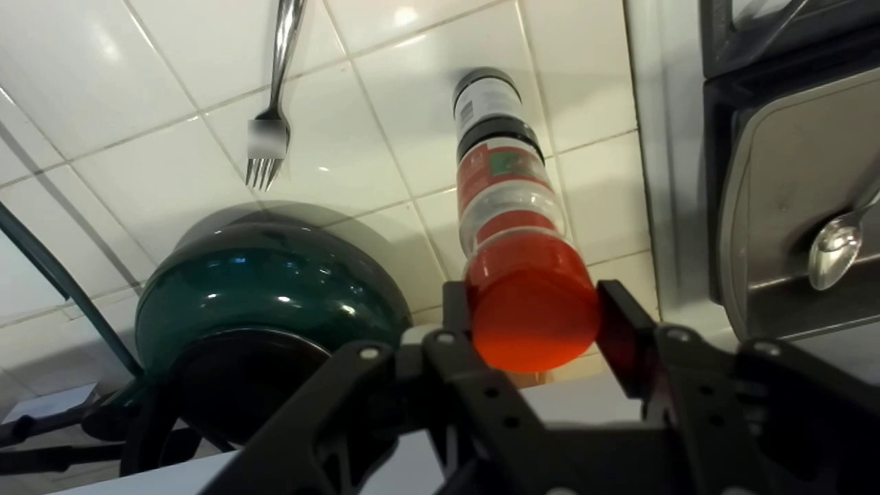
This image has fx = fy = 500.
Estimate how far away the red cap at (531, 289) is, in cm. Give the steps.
Actual span ≈ 4.6 cm
Edges: (525, 231), (541, 371)
Span in the image = sqrt((541 - 525)^2 + (371 - 231)^2) = 141 px
Depth = focal length * actual span / span in the image = 500 * 4.6 / 141 = 16.3 cm
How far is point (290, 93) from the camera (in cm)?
33.4
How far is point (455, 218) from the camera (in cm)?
39.6
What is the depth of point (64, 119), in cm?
34.2
